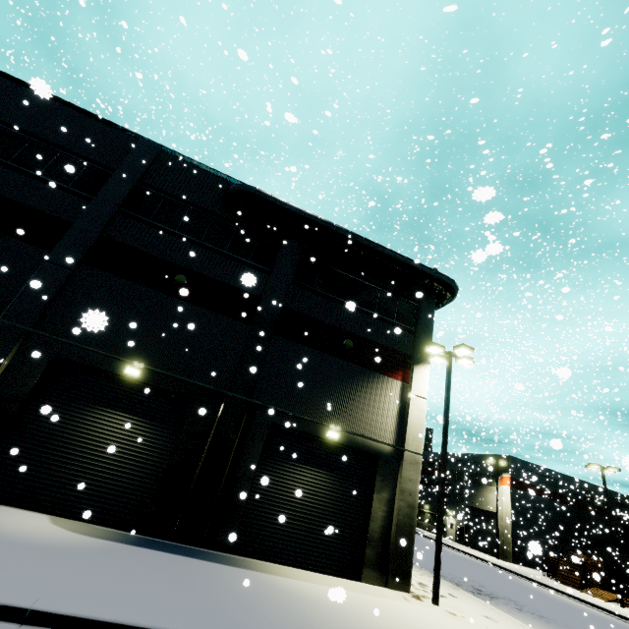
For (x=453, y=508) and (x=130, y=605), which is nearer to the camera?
(x=130, y=605)

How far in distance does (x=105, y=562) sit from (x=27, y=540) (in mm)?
1916

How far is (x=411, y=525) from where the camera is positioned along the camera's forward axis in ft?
41.7

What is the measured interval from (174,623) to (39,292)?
11240 mm

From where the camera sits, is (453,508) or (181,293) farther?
(453,508)

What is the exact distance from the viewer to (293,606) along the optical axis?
780 cm

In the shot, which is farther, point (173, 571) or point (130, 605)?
point (173, 571)

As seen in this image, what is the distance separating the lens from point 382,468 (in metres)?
13.4

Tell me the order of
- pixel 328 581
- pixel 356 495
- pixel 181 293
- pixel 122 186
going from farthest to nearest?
1. pixel 122 186
2. pixel 356 495
3. pixel 328 581
4. pixel 181 293

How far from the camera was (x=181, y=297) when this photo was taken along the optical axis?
13.1 m

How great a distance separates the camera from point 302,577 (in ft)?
33.4

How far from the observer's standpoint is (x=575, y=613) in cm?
1822

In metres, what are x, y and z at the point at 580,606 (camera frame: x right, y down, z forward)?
(17.67, 19.44, 20.91)

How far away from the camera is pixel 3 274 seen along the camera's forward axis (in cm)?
1130

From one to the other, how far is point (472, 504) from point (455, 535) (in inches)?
191

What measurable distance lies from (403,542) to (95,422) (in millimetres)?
10615

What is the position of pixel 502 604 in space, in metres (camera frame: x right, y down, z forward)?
(9.22, 14.23, 15.41)

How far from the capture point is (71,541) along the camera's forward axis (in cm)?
799

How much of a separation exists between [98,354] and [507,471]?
44315 millimetres

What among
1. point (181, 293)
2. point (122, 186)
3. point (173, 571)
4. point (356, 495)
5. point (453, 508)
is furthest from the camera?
point (453, 508)

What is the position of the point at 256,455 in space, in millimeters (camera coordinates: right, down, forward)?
(-2218, 5350, 11930)

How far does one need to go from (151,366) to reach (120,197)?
757 centimetres

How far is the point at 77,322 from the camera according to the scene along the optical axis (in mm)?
11531
